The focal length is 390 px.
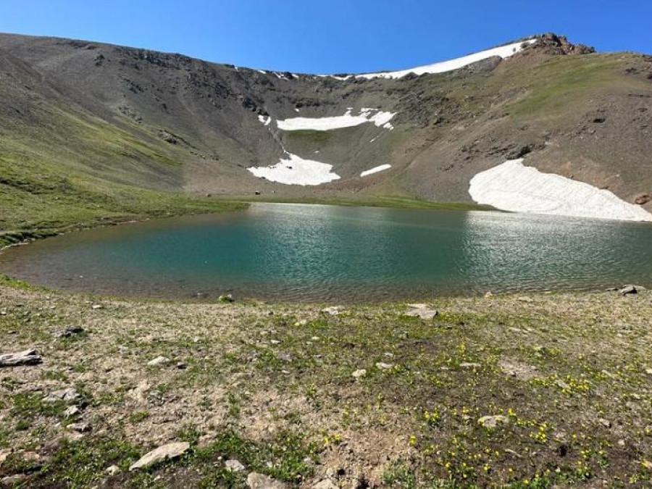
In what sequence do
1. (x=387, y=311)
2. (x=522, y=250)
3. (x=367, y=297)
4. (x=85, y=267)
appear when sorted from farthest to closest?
(x=522, y=250) → (x=85, y=267) → (x=367, y=297) → (x=387, y=311)

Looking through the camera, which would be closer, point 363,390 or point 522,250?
point 363,390

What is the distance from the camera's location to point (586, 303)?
2397 centimetres

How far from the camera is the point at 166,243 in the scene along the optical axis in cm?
4846

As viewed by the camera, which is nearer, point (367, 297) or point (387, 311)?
point (387, 311)

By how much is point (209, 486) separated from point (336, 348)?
26.9 feet

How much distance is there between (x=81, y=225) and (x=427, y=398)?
2262 inches

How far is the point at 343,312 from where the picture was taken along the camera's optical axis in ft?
72.5

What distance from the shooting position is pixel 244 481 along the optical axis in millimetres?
9105

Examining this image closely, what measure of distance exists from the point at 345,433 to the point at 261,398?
312cm

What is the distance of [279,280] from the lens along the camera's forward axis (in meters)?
33.0

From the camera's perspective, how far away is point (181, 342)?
1704 cm

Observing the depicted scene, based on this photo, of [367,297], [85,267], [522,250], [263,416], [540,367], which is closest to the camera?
[263,416]

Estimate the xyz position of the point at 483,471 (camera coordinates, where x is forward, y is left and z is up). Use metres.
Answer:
(9.18, -3.78, -5.45)

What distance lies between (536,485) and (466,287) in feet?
78.4

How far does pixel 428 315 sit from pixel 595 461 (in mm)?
11981

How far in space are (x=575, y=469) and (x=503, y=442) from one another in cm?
169

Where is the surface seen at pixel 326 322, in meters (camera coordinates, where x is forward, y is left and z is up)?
(20.22, -0.07, -3.98)

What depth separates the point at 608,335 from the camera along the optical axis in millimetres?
17806

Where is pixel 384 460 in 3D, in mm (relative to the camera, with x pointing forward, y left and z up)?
(9658, -1464, -5342)

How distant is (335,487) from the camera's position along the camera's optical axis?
888 centimetres

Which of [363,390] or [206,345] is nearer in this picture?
[363,390]

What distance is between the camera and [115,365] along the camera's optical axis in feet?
48.1
